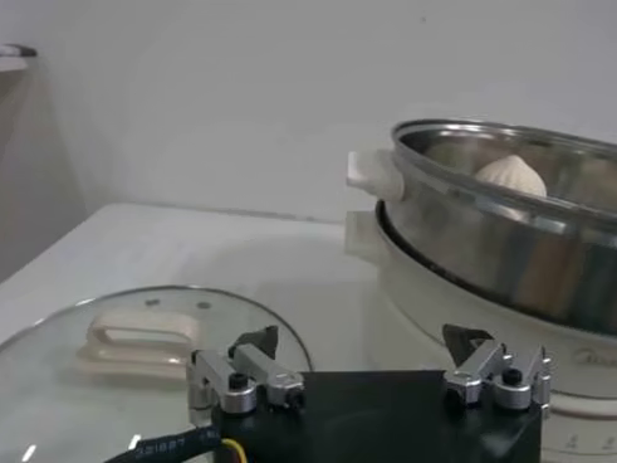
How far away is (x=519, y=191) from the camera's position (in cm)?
22.8

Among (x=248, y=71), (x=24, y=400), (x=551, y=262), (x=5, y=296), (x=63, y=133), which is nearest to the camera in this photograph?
(x=551, y=262)

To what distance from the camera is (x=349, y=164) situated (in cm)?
33.9

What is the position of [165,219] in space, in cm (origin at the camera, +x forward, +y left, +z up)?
(65.8, 22.0, 1.8)

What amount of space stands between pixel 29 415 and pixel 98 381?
50 millimetres

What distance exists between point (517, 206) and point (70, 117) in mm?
665

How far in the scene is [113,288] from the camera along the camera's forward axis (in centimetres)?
48.7

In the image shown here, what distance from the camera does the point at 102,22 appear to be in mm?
598

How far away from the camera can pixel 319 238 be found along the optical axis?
2.133 feet

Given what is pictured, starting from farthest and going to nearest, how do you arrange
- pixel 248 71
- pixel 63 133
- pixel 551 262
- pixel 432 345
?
pixel 63 133 > pixel 248 71 > pixel 432 345 > pixel 551 262

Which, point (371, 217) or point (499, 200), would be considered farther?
point (371, 217)

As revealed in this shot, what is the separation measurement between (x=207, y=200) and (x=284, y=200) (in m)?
0.128

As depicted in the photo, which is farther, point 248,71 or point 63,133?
point 63,133

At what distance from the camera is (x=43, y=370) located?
369mm

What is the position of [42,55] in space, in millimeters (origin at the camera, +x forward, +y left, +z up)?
(624, 383, 252)

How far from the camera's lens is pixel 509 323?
0.257 metres

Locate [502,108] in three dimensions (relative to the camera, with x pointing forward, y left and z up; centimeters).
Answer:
(60.4, -29.3, 18.5)

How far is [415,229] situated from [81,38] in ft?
1.885

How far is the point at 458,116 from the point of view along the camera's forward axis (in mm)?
614

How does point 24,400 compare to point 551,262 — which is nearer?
point 551,262

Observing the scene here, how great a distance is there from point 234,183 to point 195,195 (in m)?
0.070

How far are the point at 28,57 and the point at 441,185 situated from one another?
0.636 m

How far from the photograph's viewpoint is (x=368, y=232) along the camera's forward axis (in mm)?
357
